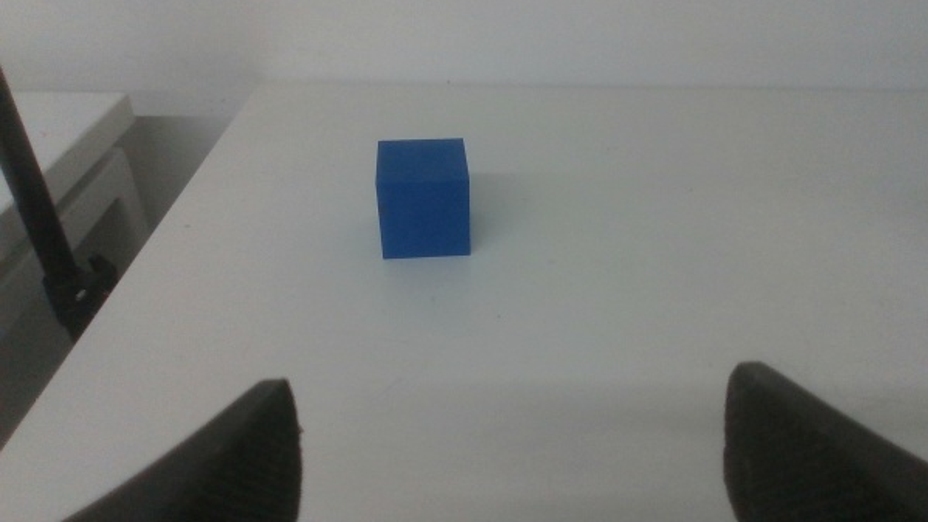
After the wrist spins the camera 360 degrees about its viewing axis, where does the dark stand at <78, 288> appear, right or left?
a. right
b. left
b
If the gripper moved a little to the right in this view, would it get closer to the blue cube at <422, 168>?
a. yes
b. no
b
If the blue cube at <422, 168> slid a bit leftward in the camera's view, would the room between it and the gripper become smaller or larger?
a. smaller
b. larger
b
